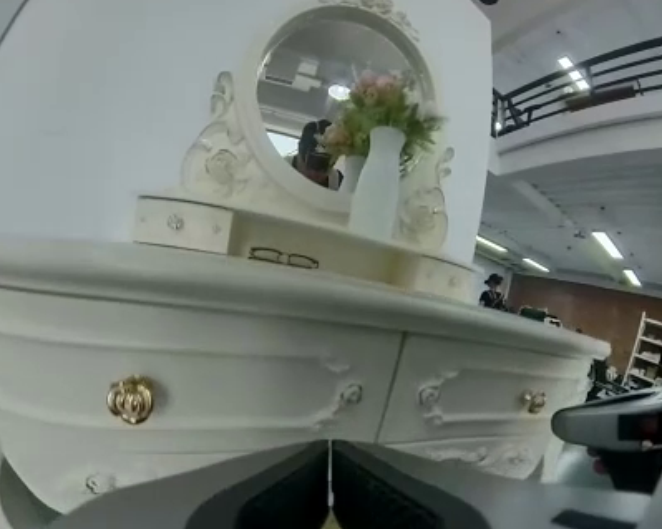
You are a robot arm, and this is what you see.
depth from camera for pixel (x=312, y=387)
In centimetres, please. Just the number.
17.5
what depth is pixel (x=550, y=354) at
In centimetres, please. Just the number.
23.7
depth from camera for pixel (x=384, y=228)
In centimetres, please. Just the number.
51.2
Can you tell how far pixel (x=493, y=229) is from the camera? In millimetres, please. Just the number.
4392
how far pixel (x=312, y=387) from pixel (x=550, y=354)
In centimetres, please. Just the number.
29.3
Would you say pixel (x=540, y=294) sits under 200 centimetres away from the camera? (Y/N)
N
